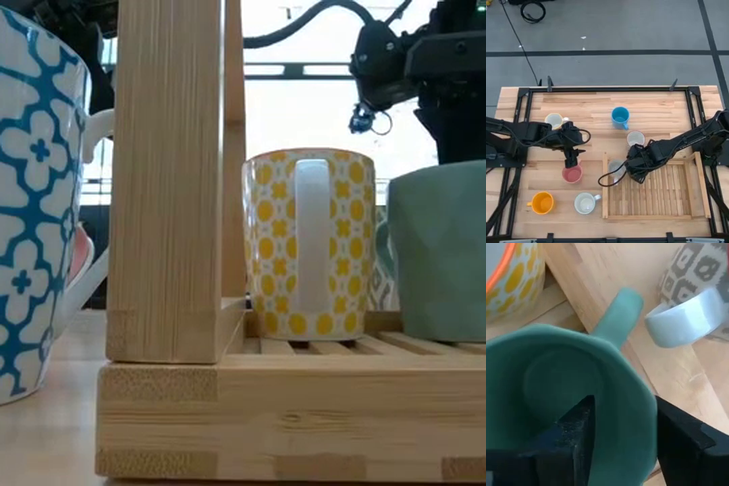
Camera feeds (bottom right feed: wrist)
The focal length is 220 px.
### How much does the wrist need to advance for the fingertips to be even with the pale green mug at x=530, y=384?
Still 5.1 cm.

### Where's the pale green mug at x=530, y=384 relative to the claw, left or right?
Left, I think.

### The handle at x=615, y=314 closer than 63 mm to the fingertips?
Yes

